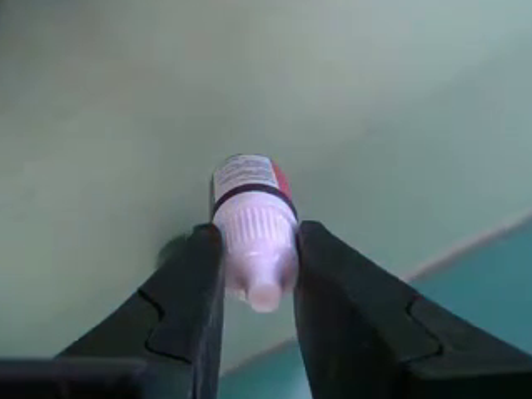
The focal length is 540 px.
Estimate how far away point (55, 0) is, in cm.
13.9
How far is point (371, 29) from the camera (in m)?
0.141
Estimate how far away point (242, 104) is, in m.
0.146
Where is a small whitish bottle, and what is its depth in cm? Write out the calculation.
Position in the image: (250, 217)
Edge pixels: (223, 240), (298, 223)
Size in pixels = √((298 - 223)² + (240 - 223)²) = 77 px
True size ≈ 1.5 cm
Depth = focal length × true size / size in pixels = 540 × 1.5 / 77 = 10.5 cm
